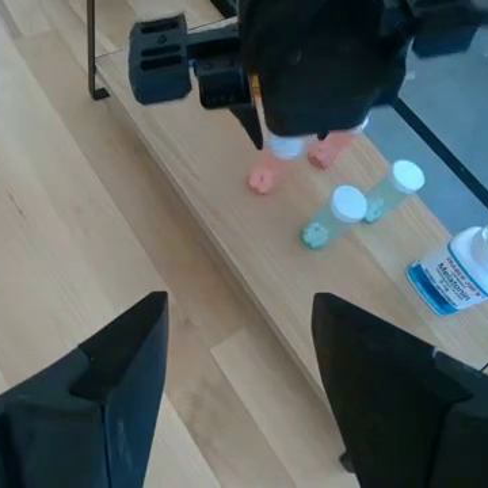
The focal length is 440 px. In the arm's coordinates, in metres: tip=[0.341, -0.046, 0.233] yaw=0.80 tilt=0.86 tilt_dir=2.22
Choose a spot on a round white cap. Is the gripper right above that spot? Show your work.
Round white cap: pixel (349, 204)
Where the gripper would land: (158, 419)
Offset right in the image ≈ 0.119 m
Offset up in the image ≈ 0.133 m
Image right, in the arm's axes = (cos(yaw), sin(yaw)) = (cos(0.80), sin(0.80)) = (0.697, 0.717)
Image up, in the arm's axes = (-sin(yaw), cos(yaw)) = (-0.717, 0.697)
Move = offset right × image right + offset up × image up = 0.119 × (0.697, 0.717) + 0.133 × (-0.717, 0.697) = (-0.012, 0.178) m
New position = tip + move = (0.341, -0.046) + (-0.012, 0.178) = (0.329, 0.132) m
Distance to move = √((-0.012)² + 0.178²) = 0.178 m
Lined up (within 0.02 m)? 0.178 ≥ 0.02, so no
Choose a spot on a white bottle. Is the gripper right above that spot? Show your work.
White bottle: pixel (472, 270)
Where the gripper would land: (158, 419)
Offset right in the image ≈ 0.209 m
Offset up in the image ≈ 0.091 m
Image right, in the arm's axes = (cos(yaw), sin(yaw)) = (cos(0.80), sin(0.80)) = (0.697, 0.717)
Image up, in the arm's axes = (-sin(yaw), cos(yaw)) = (-0.717, 0.697)
Move = offset right × image right + offset up × image up = 0.209 × (0.697, 0.717) + 0.091 × (-0.717, 0.697) = (0.080, 0.213) m
New position = tip + move = (0.341, -0.046) + (0.080, 0.213) = (0.421, 0.167) m
Distance to move = √(0.080² + 0.213²) = 0.228 m
Lined up (within 0.02 m)? 0.228 ≥ 0.02, so no
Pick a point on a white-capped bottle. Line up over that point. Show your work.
White-capped bottle: pixel (403, 182)
Where the gripper would land: (158, 419)
Offset right in the image ≈ 0.169 m
Offset up in the image ≈ 0.160 m
Image right, in the arm's axes = (cos(yaw), sin(yaw)) = (cos(0.80), sin(0.80)) = (0.697, 0.717)
Image up, in the arm's axes = (-sin(yaw), cos(yaw)) = (-0.717, 0.697)
Move = offset right × image right + offset up × image up = 0.169 × (0.697, 0.717) + 0.160 × (-0.717, 0.697) = (0.003, 0.233) m
New position = tip + move = (0.341, -0.046) + (0.003, 0.233) = (0.344, 0.187) m
Distance to move = √(0.003² + 0.233²) = 0.233 m
Lined up already (within 0.02 m)? 0.233 ≥ 0.02, so no
